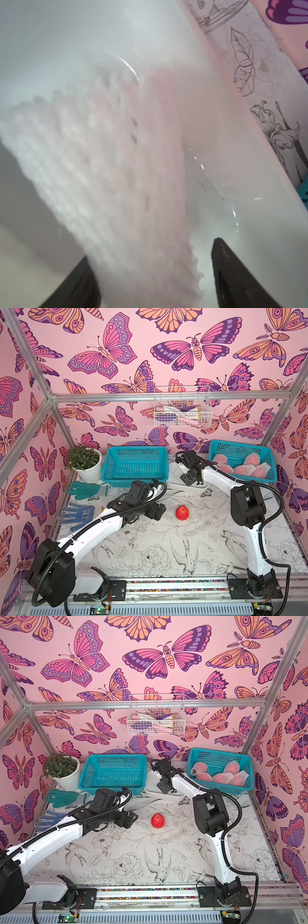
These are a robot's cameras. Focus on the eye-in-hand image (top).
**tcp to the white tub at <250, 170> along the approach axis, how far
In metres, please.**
0.041 metres

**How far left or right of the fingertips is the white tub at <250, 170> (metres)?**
0.063 metres to the right

